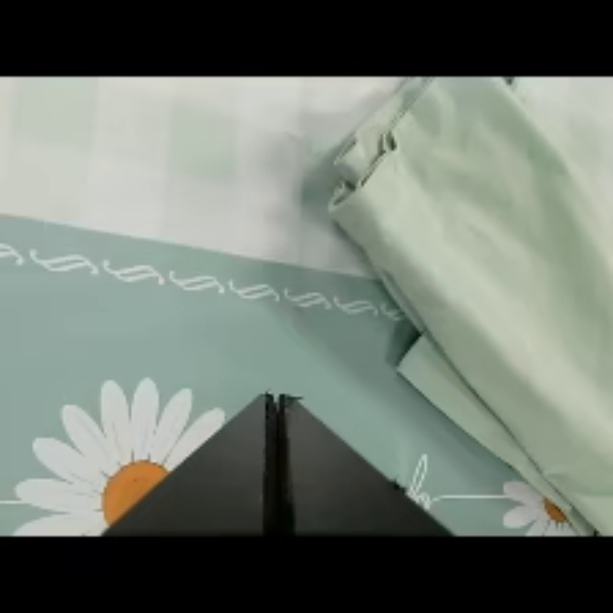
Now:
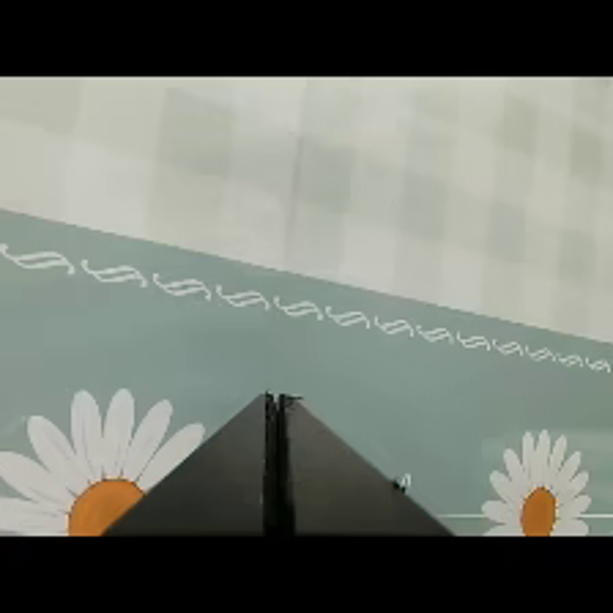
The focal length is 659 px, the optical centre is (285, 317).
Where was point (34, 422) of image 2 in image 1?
[67, 411]
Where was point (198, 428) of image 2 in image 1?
[218, 414]
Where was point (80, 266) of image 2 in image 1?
[102, 267]
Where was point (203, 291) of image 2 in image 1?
[217, 286]
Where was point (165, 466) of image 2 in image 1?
[186, 450]
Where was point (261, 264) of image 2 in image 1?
[269, 259]
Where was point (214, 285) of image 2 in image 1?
[227, 280]
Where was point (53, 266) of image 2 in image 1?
[77, 268]
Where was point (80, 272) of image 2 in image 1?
[102, 272]
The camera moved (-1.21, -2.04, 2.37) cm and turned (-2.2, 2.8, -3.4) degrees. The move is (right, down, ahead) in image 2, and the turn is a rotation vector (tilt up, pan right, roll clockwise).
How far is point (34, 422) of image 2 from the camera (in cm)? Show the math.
Match in image 1: (67, 411)
Lens distortion: small
With the camera's turn undone = (67, 411) rotated by (2.2, -2.8, 3.4) degrees = (27, 373)
Parallax in y = 373 - 422 = -49 px
Pixels from centre = 373 - 317 = 56 px
Depth = (focal length · move down - pixels from centre · move ahead) / parallax = (659 · (-2.04) - 56 · 2.37) / (-49) = (-1344.36 - 132.72) / (-49) = -1477.08 / (-49) = 30.1 cm
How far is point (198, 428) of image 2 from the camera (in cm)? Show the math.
Match in image 1: (218, 414)
Lens distortion: small
With the camera's turn undone = (218, 414) rotated by (2.2, -2.8, 3.4) degrees = (181, 384)
Parallax in y = 384 - 428 = -44 px
Pixels from centre = 384 - 317 = 67 px
Depth = (focal length · move down - pixels from centre · move ahead) / parallax = (659 · (-2.04) - 67 · 2.37) / (-44) = (-1344.36 - 158.79) / (-44) = -1503.15 / (-44) = 34.2 cm
